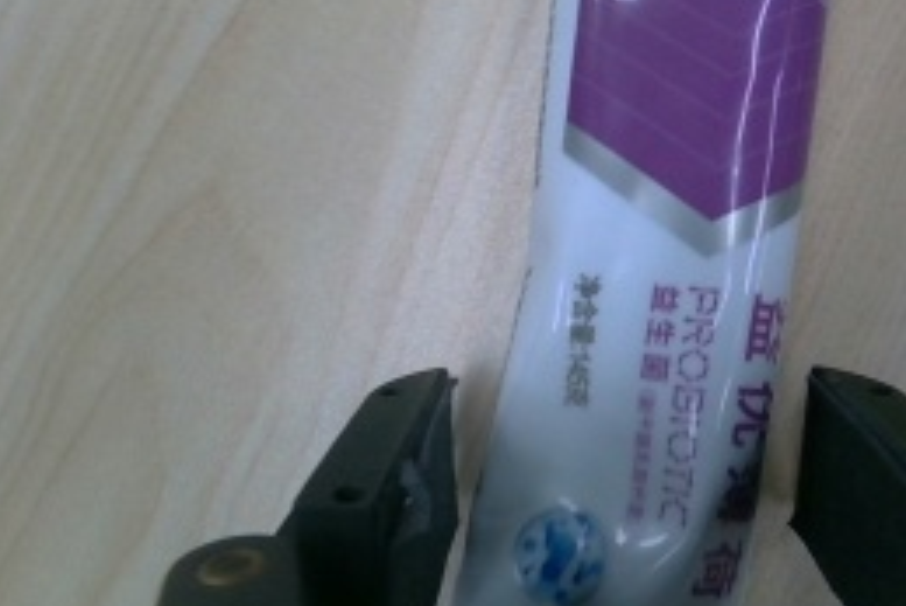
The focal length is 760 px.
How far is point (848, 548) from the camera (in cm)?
8.4
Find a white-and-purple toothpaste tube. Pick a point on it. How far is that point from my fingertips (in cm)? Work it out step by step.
Where the fingertips would meet: pixel (621, 429), depth: about 11.4 cm
White-and-purple toothpaste tube: pixel (613, 502), depth: about 9.6 cm
Forward = object depth - fingertip depth = 9.6 - 11.4 = -1.8 cm
Right of the fingertips: about -0.2 cm
Down from the fingertips: about 0.8 cm
Distance = sqrt(forward^2 + right^2 + down^2) = sqrt((-1.8)^2 + (-0.2)^2 + 0.8^2) = 2.0 cm
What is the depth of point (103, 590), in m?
0.125
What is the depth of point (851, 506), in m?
0.083
